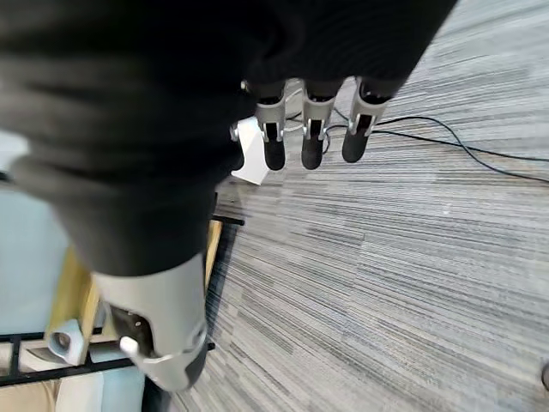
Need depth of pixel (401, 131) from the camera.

67.8 centimetres

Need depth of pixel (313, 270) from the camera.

79.4 centimetres

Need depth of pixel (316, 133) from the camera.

15.8 centimetres

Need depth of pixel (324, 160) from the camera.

84.7 centimetres

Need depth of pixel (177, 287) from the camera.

6.5 centimetres

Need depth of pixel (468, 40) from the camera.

59.7 centimetres

